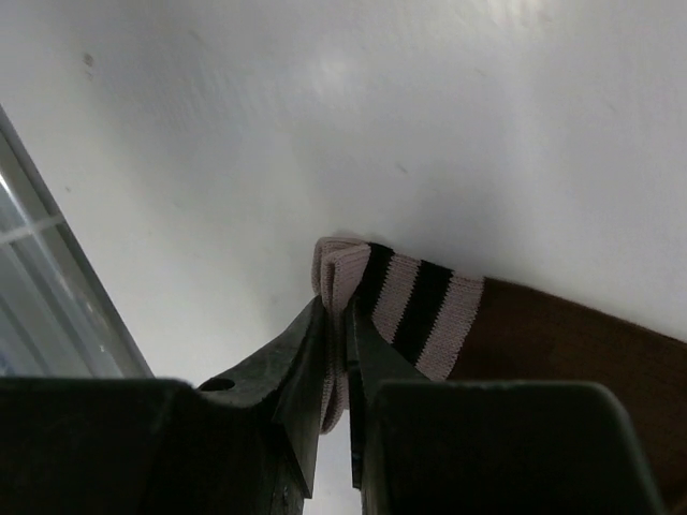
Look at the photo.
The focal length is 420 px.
### I want to know how far the surface at (653, 164) is from the camera. Report lengths in metres. No need to be exact. Answer in JSON.
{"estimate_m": 0.12}

### Of the surface at (596, 206) and the surface at (263, 225), which has the smaller depth? Answer in JSON.
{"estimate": "surface at (596, 206)"}

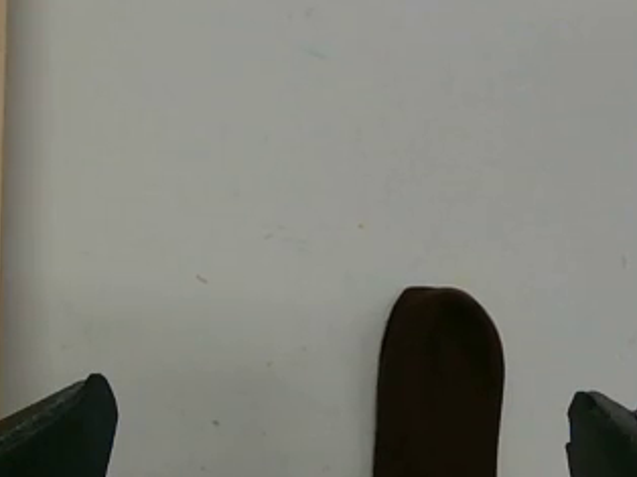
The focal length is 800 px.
### I want to know how far the surface at (463, 153) is from the camera. Report lengths in metres. No need to be exact. Answer in JSON.
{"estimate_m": 0.53}

### Of the surface at (544, 126) and the surface at (147, 63), which has the smaller depth? Answer in JSON.
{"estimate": "surface at (147, 63)"}

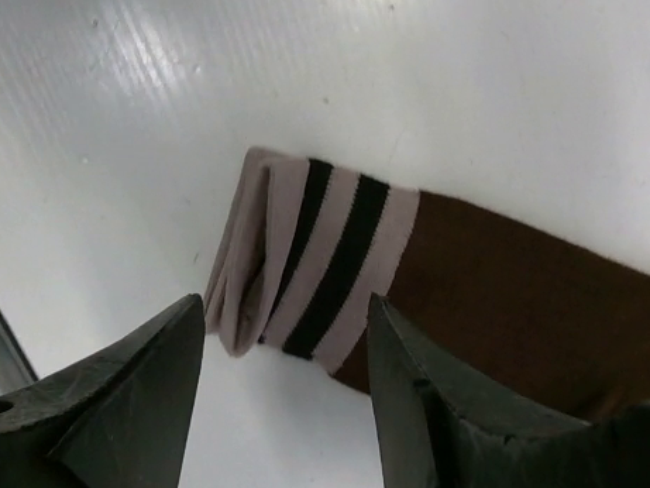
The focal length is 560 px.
### I want to know how far the surface at (83, 339) is from the camera. Report lengths in metres. No need to be exact. Answer in JSON.
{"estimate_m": 0.20}

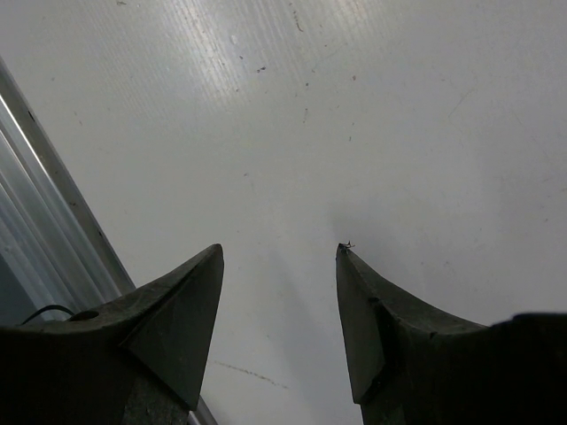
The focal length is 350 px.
### I want to know how far the surface at (45, 242) is from the camera. Report lengths in metres. No need to be exact. Answer in JSON.
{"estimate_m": 0.30}

